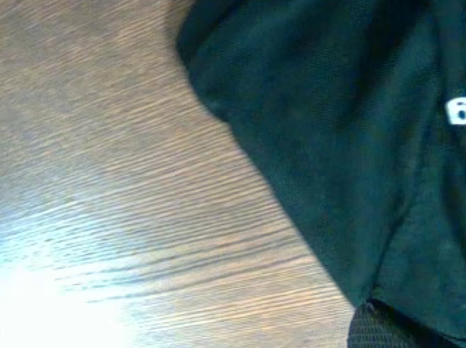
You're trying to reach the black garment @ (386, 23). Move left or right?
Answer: Right for the black garment @ (386, 23).
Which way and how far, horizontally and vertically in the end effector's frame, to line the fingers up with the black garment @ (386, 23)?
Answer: You'd move 7.9 centimetres to the right and 4.9 centimetres up.
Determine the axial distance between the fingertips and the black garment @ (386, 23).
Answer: 9.8 centimetres along the approach axis.
